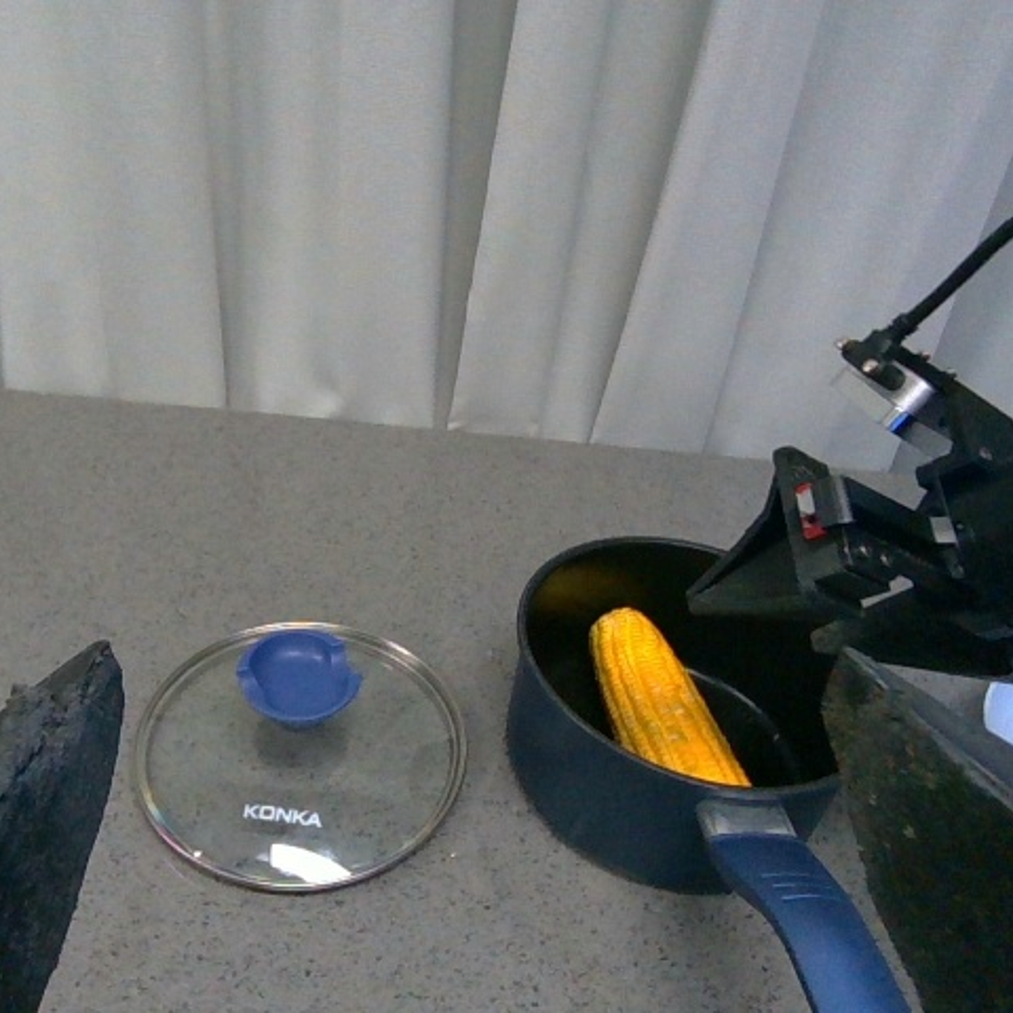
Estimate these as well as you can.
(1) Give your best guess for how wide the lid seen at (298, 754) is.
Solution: roughly 167 millimetres
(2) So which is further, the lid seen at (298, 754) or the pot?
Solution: the lid
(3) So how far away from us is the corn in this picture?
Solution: roughly 401 millimetres
